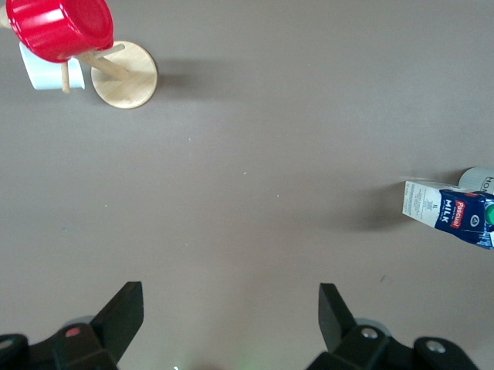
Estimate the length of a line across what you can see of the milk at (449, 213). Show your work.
Actual size ~ 7.9 cm
Opposite edges: (446, 232), (455, 187)
Apparent size = sqrt((455 - 446)**2 + (232 - 187)**2) = 46 px
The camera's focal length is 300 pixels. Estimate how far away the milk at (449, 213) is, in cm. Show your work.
Depth = focal length * actual size / apparent size = 300 * 7.9 / 46 = 51.5 cm
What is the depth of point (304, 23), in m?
0.567
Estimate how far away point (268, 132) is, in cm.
60.2
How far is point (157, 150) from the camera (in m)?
0.608
